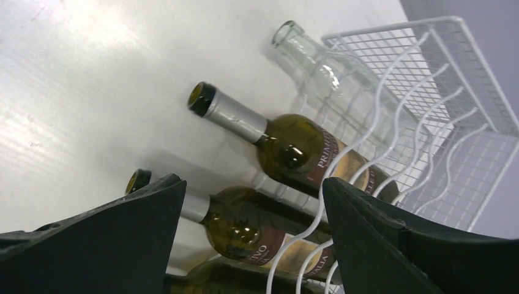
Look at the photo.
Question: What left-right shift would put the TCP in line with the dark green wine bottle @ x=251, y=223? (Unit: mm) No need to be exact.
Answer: left: 4mm

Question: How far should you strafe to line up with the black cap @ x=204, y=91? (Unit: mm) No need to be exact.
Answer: left: 40mm

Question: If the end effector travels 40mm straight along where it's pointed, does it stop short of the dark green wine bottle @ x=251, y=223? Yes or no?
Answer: no

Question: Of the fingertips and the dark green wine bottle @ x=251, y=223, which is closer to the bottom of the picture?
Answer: the dark green wine bottle @ x=251, y=223

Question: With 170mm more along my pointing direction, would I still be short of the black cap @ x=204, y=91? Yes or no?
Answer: no

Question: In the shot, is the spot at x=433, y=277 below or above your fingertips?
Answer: below

